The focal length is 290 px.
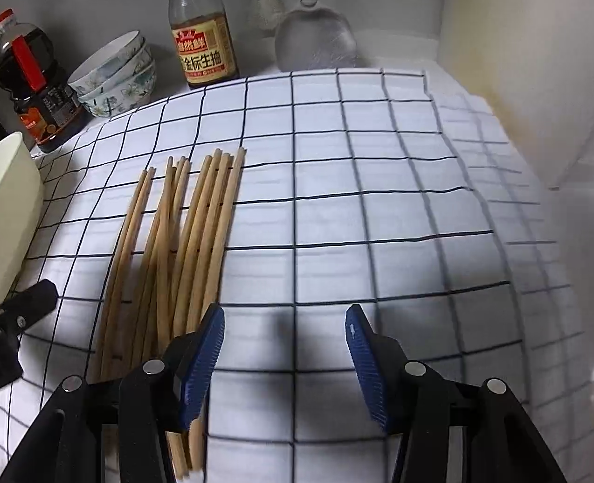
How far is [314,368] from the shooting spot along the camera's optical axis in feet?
0.466

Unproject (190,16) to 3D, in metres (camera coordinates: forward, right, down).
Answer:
(0.225, -0.112, -0.246)

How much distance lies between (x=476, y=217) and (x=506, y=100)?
0.171 m

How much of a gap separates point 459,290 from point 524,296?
5.3 centimetres

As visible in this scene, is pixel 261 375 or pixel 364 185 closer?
pixel 261 375

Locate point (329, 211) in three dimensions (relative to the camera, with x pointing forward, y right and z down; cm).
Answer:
(19.5, 2.2, -2.0)

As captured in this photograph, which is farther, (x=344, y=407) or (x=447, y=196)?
(x=447, y=196)

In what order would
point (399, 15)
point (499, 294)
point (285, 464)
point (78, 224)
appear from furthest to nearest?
point (399, 15) > point (78, 224) > point (499, 294) > point (285, 464)

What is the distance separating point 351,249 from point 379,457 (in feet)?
0.406

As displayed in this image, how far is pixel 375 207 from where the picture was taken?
0.192 metres

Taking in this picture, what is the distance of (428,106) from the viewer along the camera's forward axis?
24.3cm

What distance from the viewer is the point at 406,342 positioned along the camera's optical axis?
0.144 meters

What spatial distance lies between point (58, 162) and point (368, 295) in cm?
39.9

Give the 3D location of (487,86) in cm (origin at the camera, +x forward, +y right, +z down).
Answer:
(24.2, 22.3, -18.0)

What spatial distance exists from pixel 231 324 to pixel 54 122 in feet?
1.332

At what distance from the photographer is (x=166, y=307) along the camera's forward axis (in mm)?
162

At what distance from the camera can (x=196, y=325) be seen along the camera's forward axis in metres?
0.157

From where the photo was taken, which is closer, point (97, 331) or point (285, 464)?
point (285, 464)

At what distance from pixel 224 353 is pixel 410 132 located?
0.235 metres

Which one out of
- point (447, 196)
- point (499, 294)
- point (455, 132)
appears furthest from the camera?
point (455, 132)

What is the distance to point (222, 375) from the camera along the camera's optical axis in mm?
142

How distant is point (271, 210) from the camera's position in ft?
0.657

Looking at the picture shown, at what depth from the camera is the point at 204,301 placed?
16.4cm
